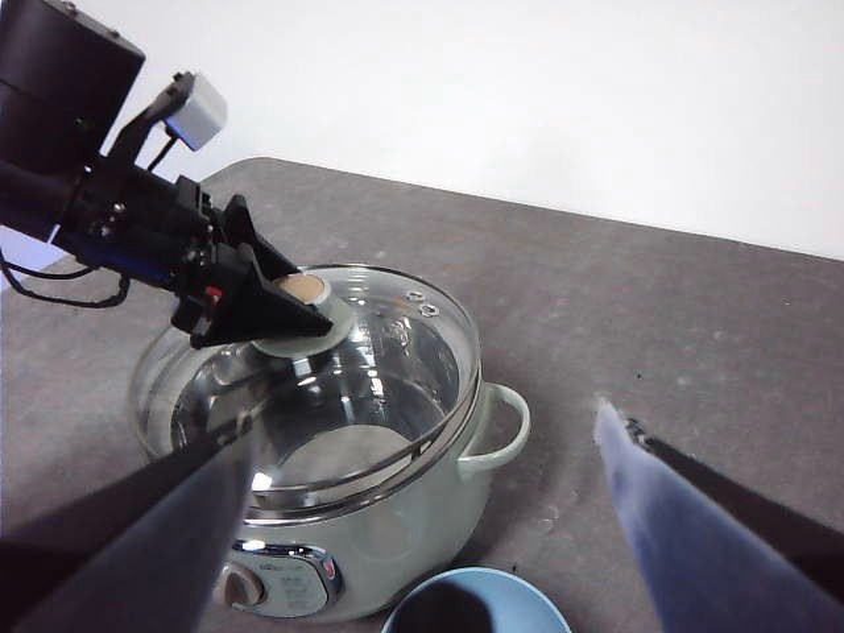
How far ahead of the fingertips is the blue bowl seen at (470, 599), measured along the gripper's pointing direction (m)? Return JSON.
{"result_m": 0.179}
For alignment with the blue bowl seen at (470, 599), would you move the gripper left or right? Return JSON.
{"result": "right"}
